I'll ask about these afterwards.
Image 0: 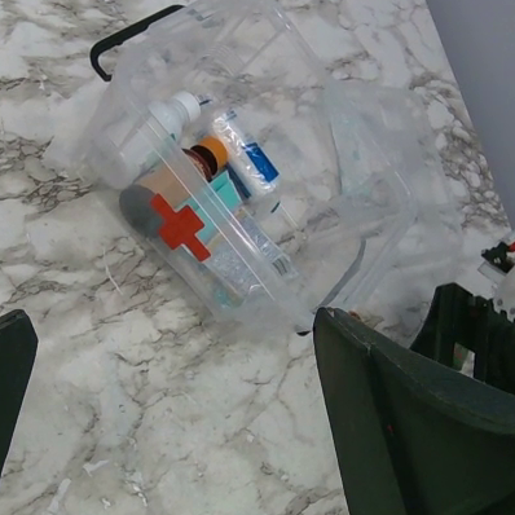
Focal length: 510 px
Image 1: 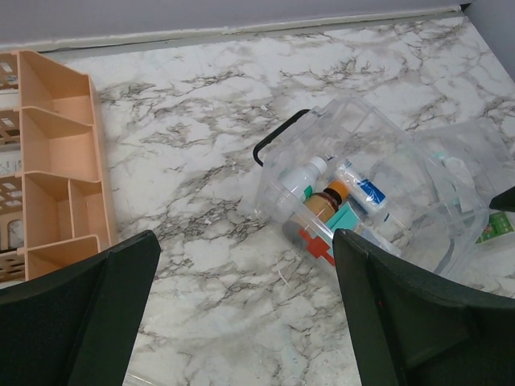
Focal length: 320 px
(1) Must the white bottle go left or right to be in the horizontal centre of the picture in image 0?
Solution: right
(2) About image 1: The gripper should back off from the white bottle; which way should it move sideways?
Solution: left
